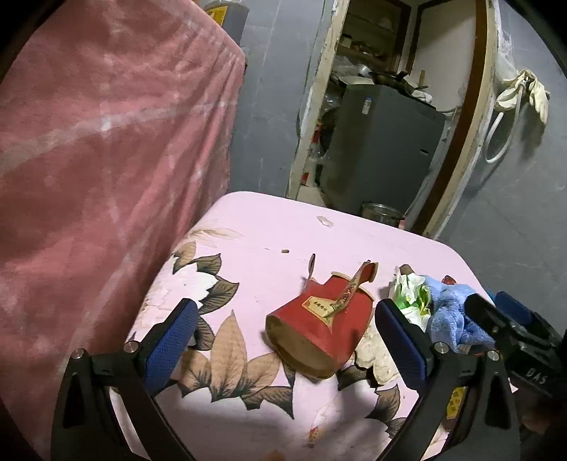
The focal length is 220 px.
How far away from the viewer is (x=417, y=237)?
33.1 centimetres

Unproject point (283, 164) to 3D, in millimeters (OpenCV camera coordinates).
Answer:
(-5, -246, 685)

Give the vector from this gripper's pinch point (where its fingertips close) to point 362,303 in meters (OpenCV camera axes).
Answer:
(0.058, 0.012, 0.019)

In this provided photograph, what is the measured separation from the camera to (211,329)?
133 mm

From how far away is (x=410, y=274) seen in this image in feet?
0.697

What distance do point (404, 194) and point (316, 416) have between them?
1331mm

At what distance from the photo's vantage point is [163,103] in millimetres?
150

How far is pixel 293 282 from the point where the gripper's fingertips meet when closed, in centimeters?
6.1

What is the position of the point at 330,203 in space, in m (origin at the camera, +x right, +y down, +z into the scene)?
(0.297, -0.235, 1.378)

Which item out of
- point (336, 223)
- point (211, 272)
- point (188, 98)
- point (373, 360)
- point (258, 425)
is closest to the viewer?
point (258, 425)

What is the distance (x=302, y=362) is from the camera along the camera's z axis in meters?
0.113

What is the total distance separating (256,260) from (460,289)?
20.0 cm

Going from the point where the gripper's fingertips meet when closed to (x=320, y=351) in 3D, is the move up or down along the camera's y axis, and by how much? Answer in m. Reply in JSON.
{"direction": "down", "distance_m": 0.020}

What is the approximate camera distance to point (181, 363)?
0.107m

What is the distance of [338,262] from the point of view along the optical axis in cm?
23.0

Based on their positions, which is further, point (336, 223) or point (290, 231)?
point (336, 223)

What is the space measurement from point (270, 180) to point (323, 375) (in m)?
0.674

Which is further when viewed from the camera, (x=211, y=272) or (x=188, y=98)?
(x=188, y=98)

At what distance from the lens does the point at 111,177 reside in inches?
4.27

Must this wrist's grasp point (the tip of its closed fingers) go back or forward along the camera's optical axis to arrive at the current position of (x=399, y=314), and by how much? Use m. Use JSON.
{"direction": "back", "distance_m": 0.044}

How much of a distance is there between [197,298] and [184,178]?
170 millimetres

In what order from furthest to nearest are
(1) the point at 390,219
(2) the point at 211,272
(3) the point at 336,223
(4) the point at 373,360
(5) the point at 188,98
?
1. (1) the point at 390,219
2. (3) the point at 336,223
3. (5) the point at 188,98
4. (2) the point at 211,272
5. (4) the point at 373,360

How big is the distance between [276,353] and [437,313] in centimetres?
14.4

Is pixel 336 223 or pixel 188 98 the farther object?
pixel 336 223

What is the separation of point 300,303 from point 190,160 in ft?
0.797

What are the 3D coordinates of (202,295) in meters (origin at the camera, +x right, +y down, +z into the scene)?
(-0.062, 0.043, 0.152)

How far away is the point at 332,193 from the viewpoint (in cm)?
136.4
